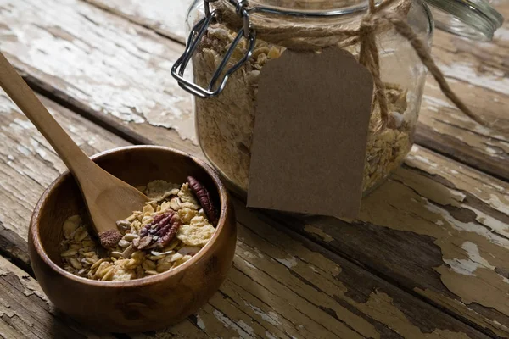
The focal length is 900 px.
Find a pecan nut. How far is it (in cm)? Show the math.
Location: (204, 199)
Endpoints: (190, 176), (216, 224)
Size in pixels = √((216 − 190)² + (224 − 176)²) = 55 px
Actual size ≈ 3.1 cm
Depth = focal length × actual size / size in pixels = 900 × 3.1 / 55 = 50.7 cm
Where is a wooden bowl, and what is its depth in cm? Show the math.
Location: (142, 291)
Endpoints: (38, 280), (233, 215)
Size in pixels = √((233 − 38)² + (280 − 215)²) = 206 px
Actual size ≈ 10.6 cm
Depth = focal length × actual size / size in pixels = 900 × 10.6 / 206 = 46.3 cm
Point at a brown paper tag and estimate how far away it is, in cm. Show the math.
Location: (310, 133)
Endpoints: (300, 211), (324, 50)
Size in pixels = √((324 − 300)² + (211 − 50)²) = 163 px
Actual size ≈ 8.6 cm
Depth = focal length × actual size / size in pixels = 900 × 8.6 / 163 = 47.5 cm
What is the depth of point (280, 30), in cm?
46.2
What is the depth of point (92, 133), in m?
0.621
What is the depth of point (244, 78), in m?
0.491
